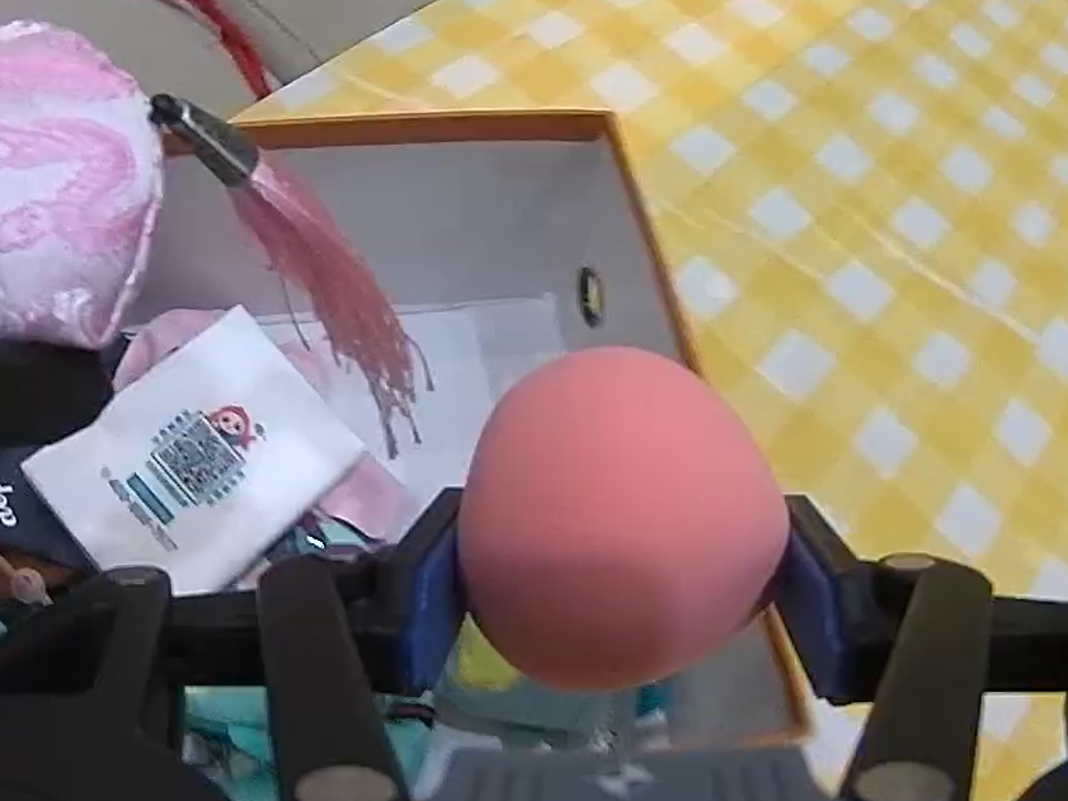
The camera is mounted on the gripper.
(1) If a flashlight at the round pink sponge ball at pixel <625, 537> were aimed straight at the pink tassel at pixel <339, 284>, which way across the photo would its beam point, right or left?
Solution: left
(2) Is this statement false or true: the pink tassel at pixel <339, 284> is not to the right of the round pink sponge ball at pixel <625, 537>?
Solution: true
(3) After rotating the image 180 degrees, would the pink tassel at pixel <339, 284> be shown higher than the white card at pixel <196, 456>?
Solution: no
